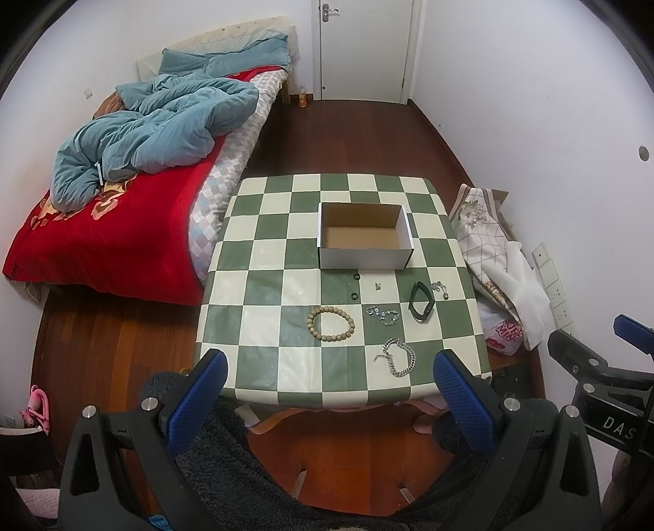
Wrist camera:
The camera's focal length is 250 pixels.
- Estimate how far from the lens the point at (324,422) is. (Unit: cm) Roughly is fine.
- 73 cm.
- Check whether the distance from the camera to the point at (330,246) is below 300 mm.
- No.
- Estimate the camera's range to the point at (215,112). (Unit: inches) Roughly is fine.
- 22 in.
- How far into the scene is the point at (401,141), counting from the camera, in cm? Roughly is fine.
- 160 cm.
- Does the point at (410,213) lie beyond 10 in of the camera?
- Yes.
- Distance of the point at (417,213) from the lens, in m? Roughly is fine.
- 0.59 m.
